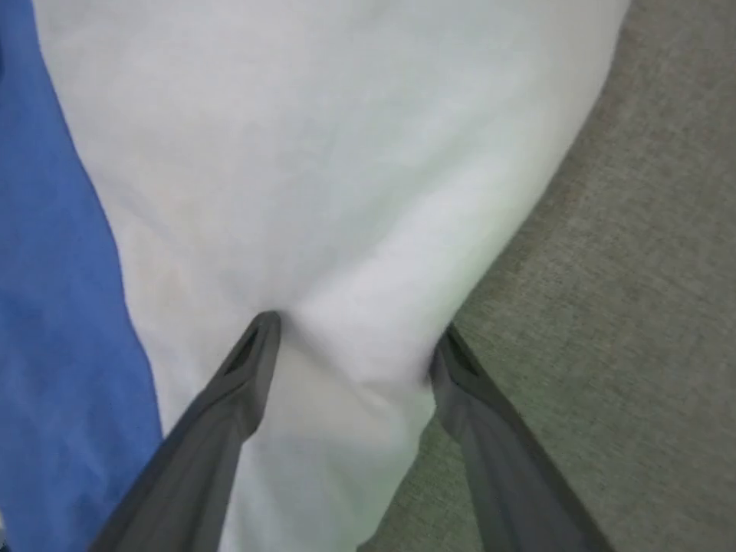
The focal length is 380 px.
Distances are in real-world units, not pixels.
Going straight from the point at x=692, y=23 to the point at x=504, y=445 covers 13 cm.
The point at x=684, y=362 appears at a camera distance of 11 cm.
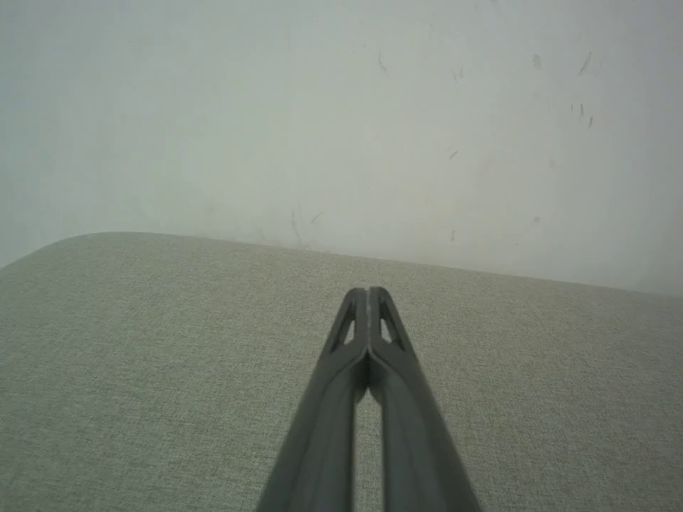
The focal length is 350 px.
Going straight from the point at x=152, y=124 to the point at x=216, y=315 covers 39 cm.
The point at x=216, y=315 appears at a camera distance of 31 cm.
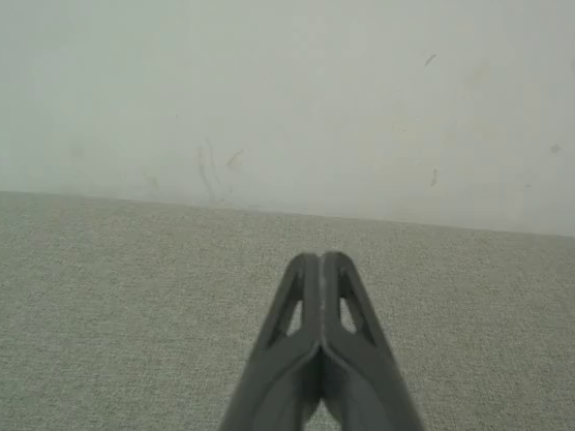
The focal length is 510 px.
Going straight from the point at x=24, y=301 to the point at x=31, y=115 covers 33 cm.
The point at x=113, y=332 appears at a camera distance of 30 cm.
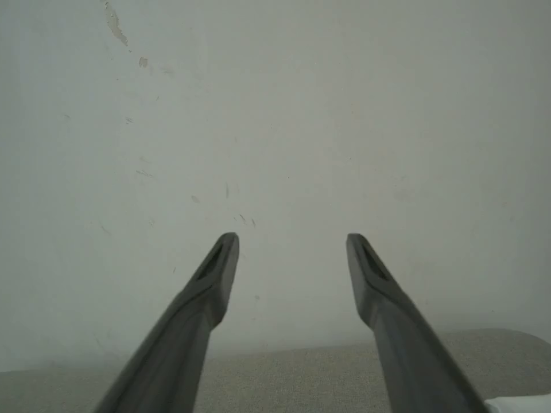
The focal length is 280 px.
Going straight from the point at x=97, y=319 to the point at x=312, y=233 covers 50 cm.
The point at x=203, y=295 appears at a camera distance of 8 cm.
